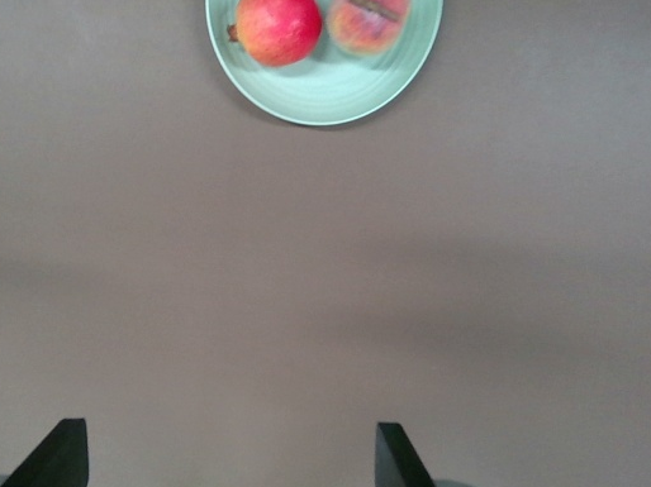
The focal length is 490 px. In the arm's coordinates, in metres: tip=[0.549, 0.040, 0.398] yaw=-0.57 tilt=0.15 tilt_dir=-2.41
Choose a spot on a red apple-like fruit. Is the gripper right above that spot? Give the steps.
Red apple-like fruit: at (280, 22)
Spot straight below the gripper: (268, 216)
Error right in the picture ≈ 0.015 m
Error up in the picture ≈ 0.190 m
Picture right, in the arm's axes = (cos(yaw), sin(yaw)) = (cos(-0.57), sin(-0.57)) = (0.842, -0.540)
Picture up, in the arm's axes = (-sin(yaw), cos(yaw)) = (0.540, 0.842)
Move = error right * picture right + error up * picture up = 0.015 * (0.842, -0.540) + 0.190 * (0.540, 0.842) = (0.115, 0.152) m
Goal = tip + move = (0.549, 0.040) + (0.115, 0.152) = (0.664, 0.192) m
Length of the move = sqrt(0.115^2 + 0.152^2) = 0.191 m
Lined up (within 0.02 m)? 0.191 >= 0.02, so no
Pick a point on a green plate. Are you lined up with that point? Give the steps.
Green plate: at (333, 87)
Spot straight below the gripper: (268, 216)
Error right in the picture ≈ 0.070 m
Error up in the picture ≈ 0.136 m
Picture right, in the arm's axes = (cos(yaw), sin(yaw)) = (cos(-0.57), sin(-0.57)) = (0.842, -0.540)
Picture up, in the arm's axes = (-sin(yaw), cos(yaw)) = (0.540, 0.842)
Move = error right * picture right + error up * picture up = 0.070 * (0.842, -0.540) + 0.136 * (0.540, 0.842) = (0.132, 0.077) m
Goal = tip + move = (0.549, 0.040) + (0.132, 0.077) = (0.681, 0.117) m
Length of the move = sqrt(0.132^2 + 0.077^2) = 0.153 m
Lined up (within 0.02 m)? 0.153 >= 0.02, so no
